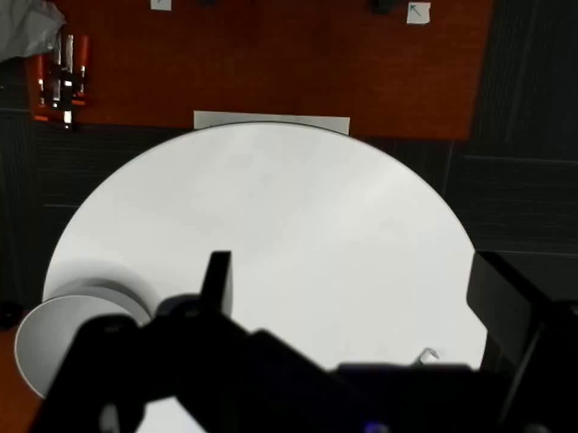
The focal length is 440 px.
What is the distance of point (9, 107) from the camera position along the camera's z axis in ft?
3.957

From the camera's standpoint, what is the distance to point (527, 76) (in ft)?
4.195

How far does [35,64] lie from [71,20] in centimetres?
15.5

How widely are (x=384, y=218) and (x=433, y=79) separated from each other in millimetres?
853

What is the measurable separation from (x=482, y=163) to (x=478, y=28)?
380mm

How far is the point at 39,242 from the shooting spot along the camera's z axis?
1341 mm

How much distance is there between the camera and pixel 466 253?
56.2 cm

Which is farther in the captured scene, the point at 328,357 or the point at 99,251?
the point at 328,357

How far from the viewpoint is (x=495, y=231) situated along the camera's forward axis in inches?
56.11

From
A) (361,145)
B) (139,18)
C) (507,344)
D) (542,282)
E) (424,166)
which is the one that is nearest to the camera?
(507,344)

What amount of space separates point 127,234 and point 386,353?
1.255 ft

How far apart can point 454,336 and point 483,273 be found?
501mm

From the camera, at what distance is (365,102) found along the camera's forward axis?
126.5 cm

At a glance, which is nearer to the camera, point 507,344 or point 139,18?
point 507,344

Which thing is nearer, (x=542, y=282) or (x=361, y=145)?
(x=361, y=145)

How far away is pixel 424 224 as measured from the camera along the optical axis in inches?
21.64

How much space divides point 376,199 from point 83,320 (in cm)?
41.5

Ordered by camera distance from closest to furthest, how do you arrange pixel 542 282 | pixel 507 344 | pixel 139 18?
pixel 507 344 → pixel 139 18 → pixel 542 282

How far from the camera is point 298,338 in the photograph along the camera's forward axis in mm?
605

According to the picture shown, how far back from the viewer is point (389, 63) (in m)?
1.233

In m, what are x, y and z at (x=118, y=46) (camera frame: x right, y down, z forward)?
(-0.459, -0.461, 1.172)

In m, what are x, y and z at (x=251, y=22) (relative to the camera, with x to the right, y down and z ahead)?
(-0.100, -0.518, 1.176)

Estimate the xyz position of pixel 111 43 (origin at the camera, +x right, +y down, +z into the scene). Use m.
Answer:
(-0.478, -0.466, 1.169)
